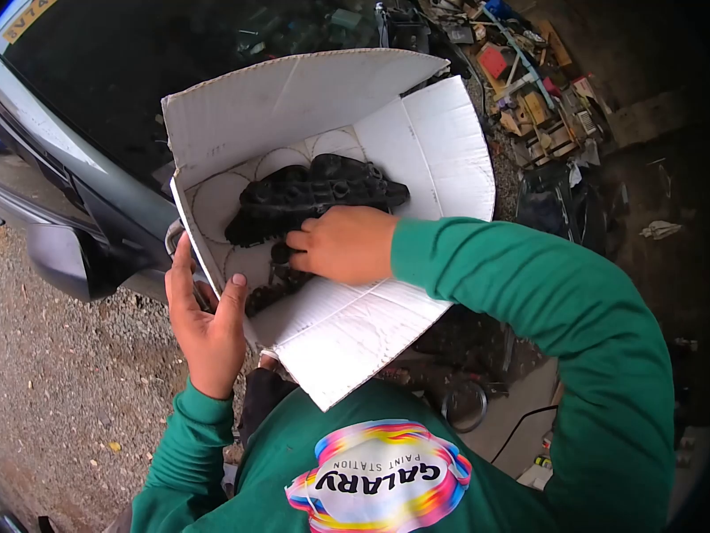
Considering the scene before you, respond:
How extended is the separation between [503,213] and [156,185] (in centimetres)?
237.4

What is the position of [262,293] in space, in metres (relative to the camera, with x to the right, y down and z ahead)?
(-0.138, 0.041, 0.392)

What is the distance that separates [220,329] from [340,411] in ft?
0.605

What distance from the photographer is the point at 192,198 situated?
0.325m

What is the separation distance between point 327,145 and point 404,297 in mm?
292

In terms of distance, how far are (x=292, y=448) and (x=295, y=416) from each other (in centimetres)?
5.5

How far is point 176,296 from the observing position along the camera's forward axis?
229 mm

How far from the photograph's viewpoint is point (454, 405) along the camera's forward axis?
1.642 metres

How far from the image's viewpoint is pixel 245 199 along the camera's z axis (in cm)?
32.3

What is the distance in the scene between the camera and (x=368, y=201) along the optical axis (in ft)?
1.335

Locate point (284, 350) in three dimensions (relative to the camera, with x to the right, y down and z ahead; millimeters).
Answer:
(-73, 89, 273)

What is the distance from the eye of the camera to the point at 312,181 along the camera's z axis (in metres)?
0.390

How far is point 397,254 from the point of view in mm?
275

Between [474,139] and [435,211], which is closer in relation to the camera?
[474,139]

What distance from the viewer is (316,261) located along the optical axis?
31.9cm

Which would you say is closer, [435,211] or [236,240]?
[236,240]

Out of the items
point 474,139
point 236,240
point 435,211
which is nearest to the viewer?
point 474,139

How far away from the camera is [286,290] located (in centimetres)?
40.8

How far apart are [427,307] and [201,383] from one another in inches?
9.82

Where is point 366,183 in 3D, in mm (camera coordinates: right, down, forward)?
(18, -128, 411)

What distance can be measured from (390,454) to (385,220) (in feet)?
0.856

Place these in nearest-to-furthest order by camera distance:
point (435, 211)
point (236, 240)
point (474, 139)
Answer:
point (474, 139) → point (236, 240) → point (435, 211)
